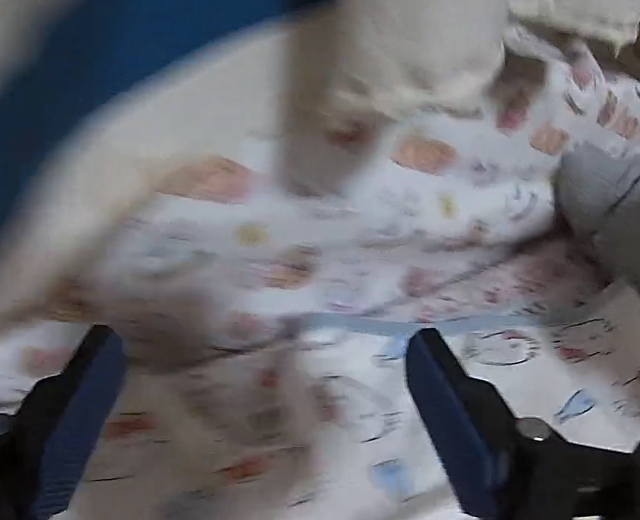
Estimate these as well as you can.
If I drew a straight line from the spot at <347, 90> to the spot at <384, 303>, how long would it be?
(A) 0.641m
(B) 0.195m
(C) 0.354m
(B) 0.195m
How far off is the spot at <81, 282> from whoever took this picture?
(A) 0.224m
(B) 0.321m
(A) 0.224m
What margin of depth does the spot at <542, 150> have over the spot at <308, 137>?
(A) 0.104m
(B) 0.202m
(A) 0.104m
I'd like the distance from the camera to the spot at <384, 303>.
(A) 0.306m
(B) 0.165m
(A) 0.306m
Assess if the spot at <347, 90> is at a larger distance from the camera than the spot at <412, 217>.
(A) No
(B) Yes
(A) No
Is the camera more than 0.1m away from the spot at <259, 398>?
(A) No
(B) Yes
(B) Yes
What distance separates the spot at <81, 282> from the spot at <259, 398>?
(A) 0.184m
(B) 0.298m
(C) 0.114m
(C) 0.114m
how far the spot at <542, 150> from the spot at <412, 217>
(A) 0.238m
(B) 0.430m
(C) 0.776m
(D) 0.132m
(D) 0.132m
